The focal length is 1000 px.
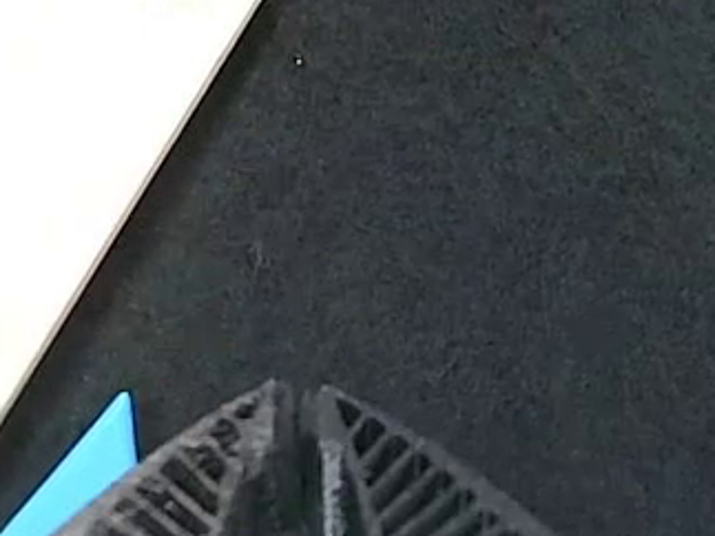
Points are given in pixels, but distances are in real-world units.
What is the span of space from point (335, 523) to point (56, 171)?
3.28 inches

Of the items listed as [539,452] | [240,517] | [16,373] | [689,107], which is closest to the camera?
[240,517]

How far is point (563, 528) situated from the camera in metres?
0.178

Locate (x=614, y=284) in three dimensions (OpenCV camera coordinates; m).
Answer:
(0.051, 0.003, 0.198)

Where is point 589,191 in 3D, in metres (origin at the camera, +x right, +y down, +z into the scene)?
(0.047, -0.016, 0.204)

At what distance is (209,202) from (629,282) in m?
0.085

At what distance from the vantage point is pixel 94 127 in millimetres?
173

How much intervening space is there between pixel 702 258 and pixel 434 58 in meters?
0.069

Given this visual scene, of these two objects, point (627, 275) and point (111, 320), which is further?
point (627, 275)

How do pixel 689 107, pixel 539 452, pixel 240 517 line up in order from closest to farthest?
pixel 240 517 → pixel 539 452 → pixel 689 107

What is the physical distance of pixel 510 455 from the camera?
7.07 inches

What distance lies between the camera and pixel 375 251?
184 millimetres

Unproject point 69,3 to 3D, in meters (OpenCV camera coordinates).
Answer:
(-0.051, -0.047, 0.179)

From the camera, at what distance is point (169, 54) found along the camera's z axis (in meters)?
0.180

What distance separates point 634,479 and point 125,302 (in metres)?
0.098

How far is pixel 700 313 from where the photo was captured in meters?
0.203

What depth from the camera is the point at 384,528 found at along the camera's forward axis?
10.7 centimetres

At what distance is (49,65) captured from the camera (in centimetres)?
17.4

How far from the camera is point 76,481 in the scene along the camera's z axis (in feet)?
0.493

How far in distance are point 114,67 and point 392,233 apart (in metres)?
0.058

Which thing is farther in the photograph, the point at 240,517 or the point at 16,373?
the point at 16,373

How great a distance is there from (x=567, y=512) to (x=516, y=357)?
2.9cm

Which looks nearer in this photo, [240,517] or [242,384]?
[240,517]
